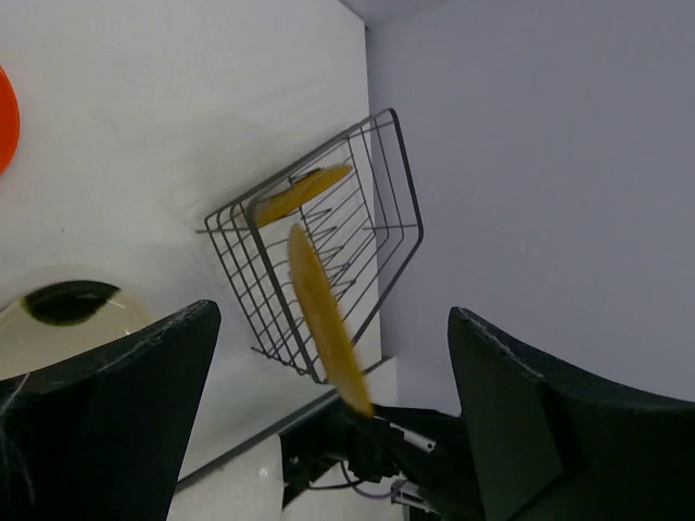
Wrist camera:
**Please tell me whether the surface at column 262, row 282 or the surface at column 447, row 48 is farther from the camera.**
It's the surface at column 447, row 48.

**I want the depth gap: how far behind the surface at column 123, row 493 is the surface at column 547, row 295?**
The gap is 0.682 meters.

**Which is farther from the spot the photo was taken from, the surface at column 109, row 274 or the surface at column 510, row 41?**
The more distant is the surface at column 510, row 41.

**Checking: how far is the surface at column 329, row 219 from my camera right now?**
That's 0.736 meters.

